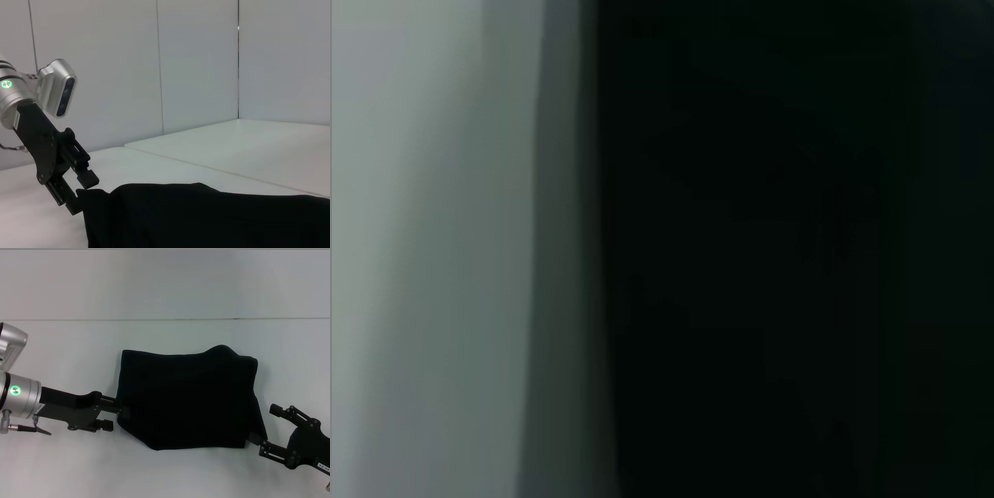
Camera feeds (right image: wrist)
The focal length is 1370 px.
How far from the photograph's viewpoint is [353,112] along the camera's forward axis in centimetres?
19.5

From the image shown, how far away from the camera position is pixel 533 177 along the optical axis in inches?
8.84

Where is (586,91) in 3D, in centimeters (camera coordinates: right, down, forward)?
(-1.3, -2.7, 23.9)

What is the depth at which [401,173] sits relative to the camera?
0.201m

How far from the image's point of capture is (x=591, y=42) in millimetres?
242

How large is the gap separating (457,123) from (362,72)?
1.9 cm

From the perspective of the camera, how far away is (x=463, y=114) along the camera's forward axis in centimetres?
21.3

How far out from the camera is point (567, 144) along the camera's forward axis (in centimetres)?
23.3

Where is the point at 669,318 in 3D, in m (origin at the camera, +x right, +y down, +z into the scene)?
(0.001, 0.012, 0.248)

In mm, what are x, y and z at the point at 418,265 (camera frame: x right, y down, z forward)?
(-36, 2, 201)

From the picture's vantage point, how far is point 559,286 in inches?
8.92

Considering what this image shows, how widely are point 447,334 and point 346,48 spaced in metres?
0.044

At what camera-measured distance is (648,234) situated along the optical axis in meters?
0.250

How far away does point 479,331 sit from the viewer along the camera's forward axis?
210mm
